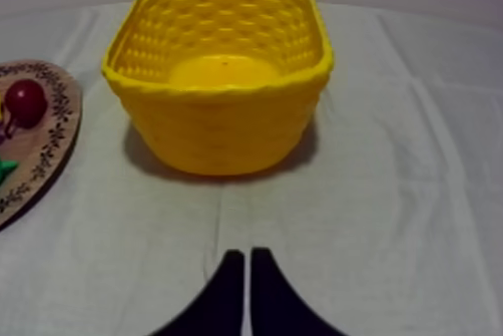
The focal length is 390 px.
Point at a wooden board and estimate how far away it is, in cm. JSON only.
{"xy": [37, 146], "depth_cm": 34.2}
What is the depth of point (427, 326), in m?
0.250
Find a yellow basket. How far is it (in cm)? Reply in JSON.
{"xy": [217, 64], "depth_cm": 44.8}
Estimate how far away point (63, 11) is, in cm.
56.0
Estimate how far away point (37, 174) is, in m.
0.315
